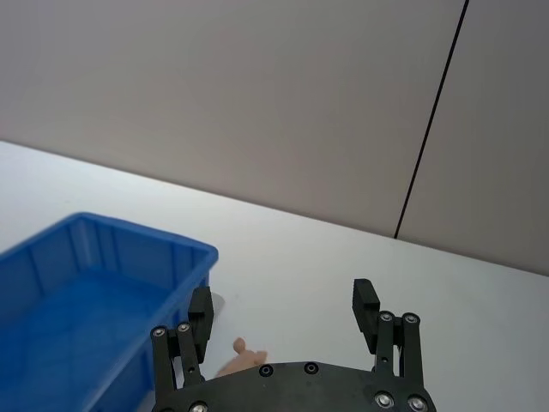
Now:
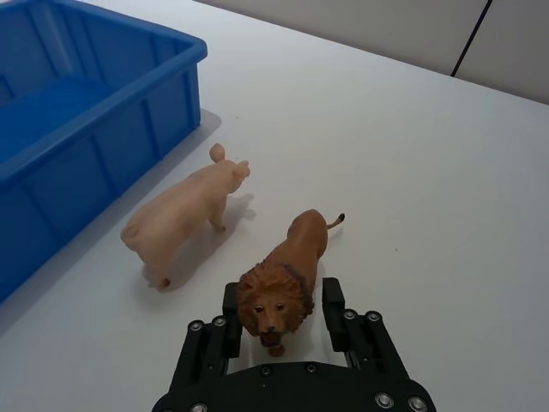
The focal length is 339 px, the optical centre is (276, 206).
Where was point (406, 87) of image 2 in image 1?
[363, 253]
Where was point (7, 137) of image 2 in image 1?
[40, 338]
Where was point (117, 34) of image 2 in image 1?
[142, 242]
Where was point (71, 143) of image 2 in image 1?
[134, 359]
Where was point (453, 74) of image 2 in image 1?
[395, 236]
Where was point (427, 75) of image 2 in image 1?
[376, 241]
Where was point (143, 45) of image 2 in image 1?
[164, 249]
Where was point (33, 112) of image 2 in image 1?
[61, 309]
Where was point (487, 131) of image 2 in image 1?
[431, 287]
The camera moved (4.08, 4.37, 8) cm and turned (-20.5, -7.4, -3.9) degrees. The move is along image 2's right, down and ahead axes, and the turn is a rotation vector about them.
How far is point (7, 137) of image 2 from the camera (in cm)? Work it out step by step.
In image 1: (40, 338)
Lens distortion: small
Corrected for the turn = (40, 338) rotated by (20.5, 7.4, 3.9) degrees = (108, 193)
Parallax in x = 108 - 7 = 101 px
Pixels from centre = 108 - 276 = -168 px
Depth = (focal length * move right - pixels from centre * move ahead) / parallax = (339 * 4.08 - (-168) * 8) / 101 = (1383.12 - (-1344)) / 101 = 2727.12 / 101 = 27.0 cm
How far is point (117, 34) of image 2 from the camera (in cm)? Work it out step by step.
In image 1: (142, 242)
Lens distortion: small
Corrected for the turn = (142, 242) rotated by (20.5, 7.4, 3.9) degrees = (190, 112)
Parallax in y = 112 - 34 = 78 px
Pixels from centre = 112 - 206 = -94 px
Depth = (focal length * move down - pixels from centre * move ahead) / parallax = (339 * 4.37 - (-94) * 8) / 78 = (1481.43 - (-752)) / 78 = 2233.43 / 78 = 28.6 cm
